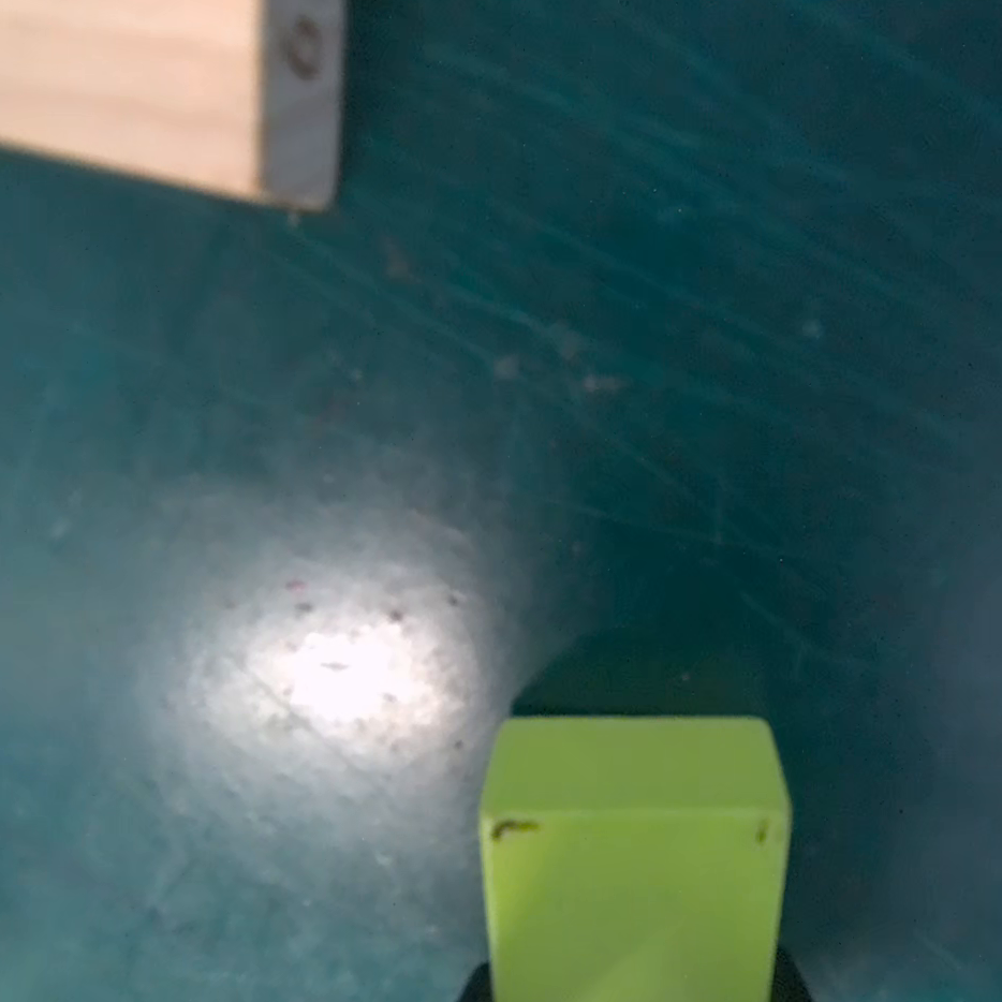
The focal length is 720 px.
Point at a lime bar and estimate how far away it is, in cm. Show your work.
Position in the image: (635, 812)
Opposite edges: (491, 964), (772, 964)
Size in pixels = 772 - 491 = 281 px
Real size ≈ 2.9 cm
Depth = focal length · real size / size in pixels = 720 · 2.9 / 281 = 7.4 cm
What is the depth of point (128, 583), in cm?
7.9
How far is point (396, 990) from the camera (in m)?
0.101
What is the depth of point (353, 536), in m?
0.076
